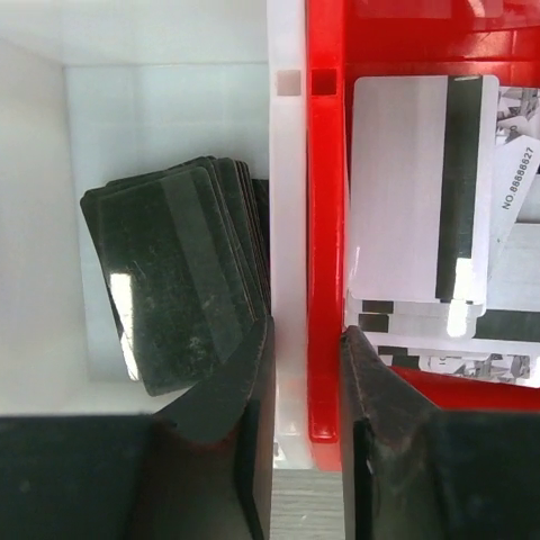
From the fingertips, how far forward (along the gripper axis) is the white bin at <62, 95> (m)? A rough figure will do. The forward distance from the fingertips along the gripper's axis to the white bin at <62, 95> is 0.11 m.
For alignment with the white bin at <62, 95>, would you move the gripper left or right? Relative to my fingers, the white bin at <62, 95> is on my left.
